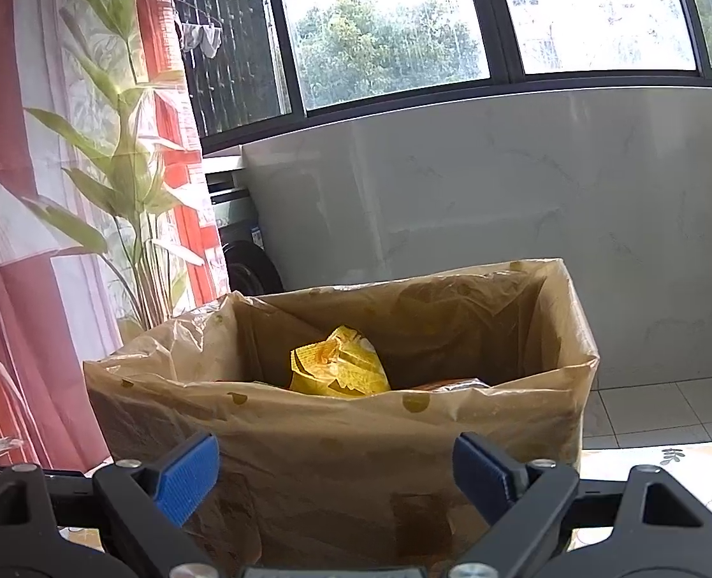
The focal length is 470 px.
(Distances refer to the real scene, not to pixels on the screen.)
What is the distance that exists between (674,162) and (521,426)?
4.807 feet

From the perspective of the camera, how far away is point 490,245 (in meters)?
1.44

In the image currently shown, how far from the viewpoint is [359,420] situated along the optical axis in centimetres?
19.0

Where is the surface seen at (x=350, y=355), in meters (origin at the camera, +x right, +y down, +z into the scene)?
(-0.004, 0.051, 0.359)

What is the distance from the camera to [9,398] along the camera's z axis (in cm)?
49.0

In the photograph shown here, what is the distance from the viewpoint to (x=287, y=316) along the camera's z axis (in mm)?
430

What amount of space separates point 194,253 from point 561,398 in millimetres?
792

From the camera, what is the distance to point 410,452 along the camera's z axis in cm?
19.1

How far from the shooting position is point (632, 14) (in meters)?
1.23

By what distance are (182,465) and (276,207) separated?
1538 mm

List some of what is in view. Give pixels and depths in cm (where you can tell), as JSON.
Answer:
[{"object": "orange packet", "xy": [454, 384]}, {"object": "yellow snack bag", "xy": [339, 365], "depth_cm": 33.7}]

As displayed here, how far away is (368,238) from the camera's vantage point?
5.029 feet

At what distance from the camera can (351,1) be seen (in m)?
1.46

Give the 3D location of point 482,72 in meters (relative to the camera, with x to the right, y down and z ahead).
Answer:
(0.428, -0.729, 1.441)

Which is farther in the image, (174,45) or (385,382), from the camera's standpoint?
(174,45)

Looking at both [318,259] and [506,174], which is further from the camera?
[318,259]

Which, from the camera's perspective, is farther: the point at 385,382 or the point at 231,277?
the point at 231,277

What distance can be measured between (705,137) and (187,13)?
1930 mm
